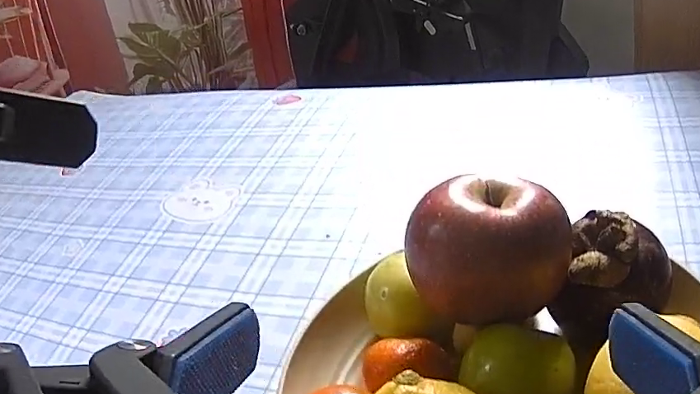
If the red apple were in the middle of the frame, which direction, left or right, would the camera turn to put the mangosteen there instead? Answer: right
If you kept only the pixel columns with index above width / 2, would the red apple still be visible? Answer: yes
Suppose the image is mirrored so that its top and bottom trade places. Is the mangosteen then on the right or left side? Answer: right
